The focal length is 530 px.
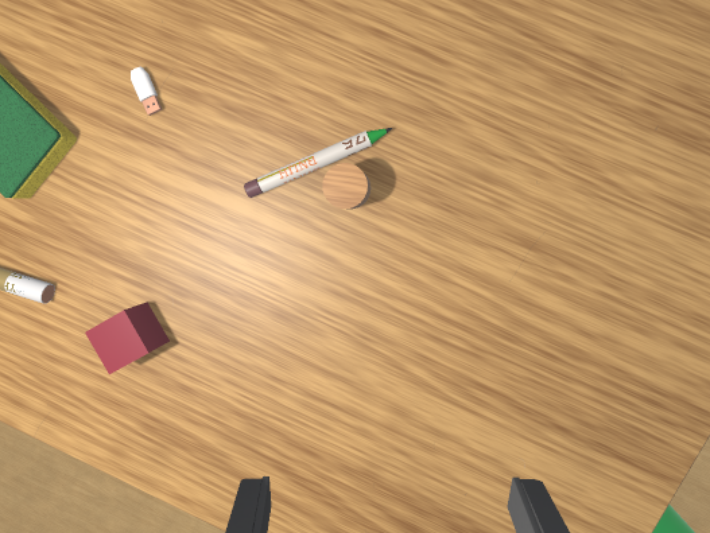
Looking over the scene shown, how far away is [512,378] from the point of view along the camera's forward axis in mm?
439

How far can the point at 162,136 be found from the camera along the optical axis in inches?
17.51

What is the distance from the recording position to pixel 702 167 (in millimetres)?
411

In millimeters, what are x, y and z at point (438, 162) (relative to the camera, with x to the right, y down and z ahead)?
(66, -82, 427)

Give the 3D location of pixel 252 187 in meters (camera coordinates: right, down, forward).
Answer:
(-0.083, -0.063, 0.429)

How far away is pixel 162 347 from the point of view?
464 mm

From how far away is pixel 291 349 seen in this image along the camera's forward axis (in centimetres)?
45.3

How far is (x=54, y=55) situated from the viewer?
0.446m

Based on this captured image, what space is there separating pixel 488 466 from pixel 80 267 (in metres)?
0.391

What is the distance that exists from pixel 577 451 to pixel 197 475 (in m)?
0.327

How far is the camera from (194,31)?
43.4cm

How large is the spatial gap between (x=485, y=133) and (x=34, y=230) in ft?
1.290

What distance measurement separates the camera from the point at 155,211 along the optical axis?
1.482 feet

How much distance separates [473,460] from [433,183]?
0.233 m
